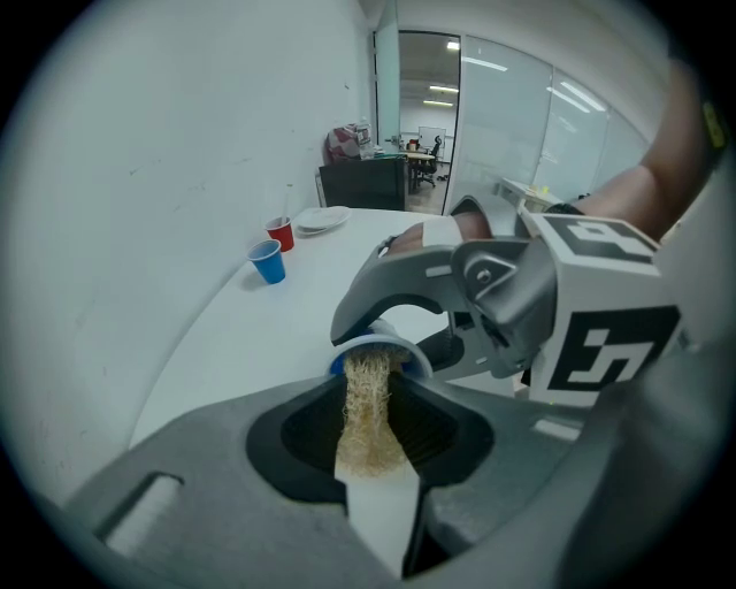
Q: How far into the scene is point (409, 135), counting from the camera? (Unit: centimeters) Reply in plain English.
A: Point (409, 135) has a depth from the camera of 341.6cm.
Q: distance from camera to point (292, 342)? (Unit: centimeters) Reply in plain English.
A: The camera is separated from point (292, 342) by 26.4cm.
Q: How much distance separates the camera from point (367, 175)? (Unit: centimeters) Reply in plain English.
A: Point (367, 175) is at a depth of 67.7cm.
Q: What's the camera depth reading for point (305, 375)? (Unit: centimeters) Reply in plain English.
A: From where the picture was taken, point (305, 375) is about 22.7cm away.
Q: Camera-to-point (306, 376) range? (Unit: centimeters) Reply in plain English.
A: The camera is separated from point (306, 376) by 22.6cm.
